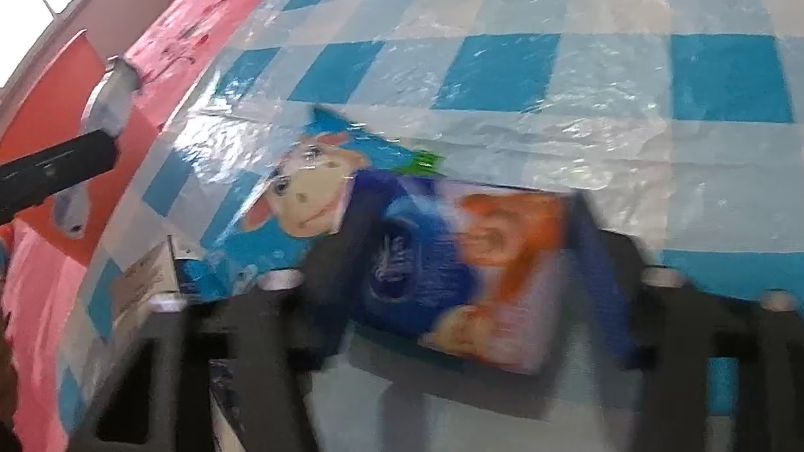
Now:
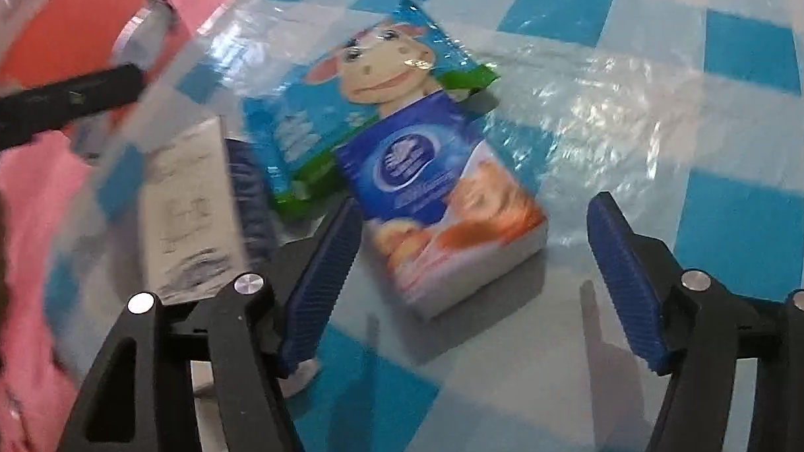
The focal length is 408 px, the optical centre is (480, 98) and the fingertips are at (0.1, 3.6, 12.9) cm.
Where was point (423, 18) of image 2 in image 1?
[343, 122]
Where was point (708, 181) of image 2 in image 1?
[688, 259]
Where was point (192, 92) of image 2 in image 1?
[157, 202]
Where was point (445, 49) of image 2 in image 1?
[375, 147]
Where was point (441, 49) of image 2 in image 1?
[371, 148]
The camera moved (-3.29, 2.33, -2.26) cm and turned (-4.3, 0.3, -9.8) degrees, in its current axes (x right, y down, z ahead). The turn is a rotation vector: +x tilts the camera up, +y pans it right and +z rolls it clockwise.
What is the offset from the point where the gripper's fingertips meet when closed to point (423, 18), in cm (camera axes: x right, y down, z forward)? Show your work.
Match in image 1: (343, 122)
Lens distortion: small
Without the rotation = (343, 122) rotated by (4.3, -0.3, 9.8) degrees = (341, 68)
Shift in x = 341 - 423 = -82 px
Pixels from centre = 341 - 480 = -139 px
Depth = (focal length * move right - pixels from centre * move ahead) / shift = (408 * (-3.29) - (-139) * (-2.26)) / (-82) = (-1342.32 - 314.14) / (-82) = -1656.46 / (-82) = 20.2 cm
Right of the camera = (x - centre x) * depth / focal length = (423 - 480) * 20.2 / 408 = -2.8 cm
Down from the camera = (y - centre y) * depth / focal length = (18 - 98) * 20.2 / 408 = -4.0 cm
Offset = (right, down, depth) - fingertips = (-2.8, -4.0, 20.2) - (0.1, 3.6, 12.9) = (-2.9, -7.6, 7.3) cm
Between the fingers? no
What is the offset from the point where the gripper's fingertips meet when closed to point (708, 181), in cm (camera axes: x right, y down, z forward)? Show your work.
Match in image 1: (688, 259)
Lens distortion: too large to triangulate
Depth by eye ~ 14.1 cm
Right of the camera ~ 9.1 cm
Down from the camera ~ 3.3 cm
Offset = (right, down, depth) - fingertips = (9.1, 3.3, 14.1) - (0.1, 3.6, 12.9) = (9.0, -0.3, 1.2) cm
Between the fingers? no
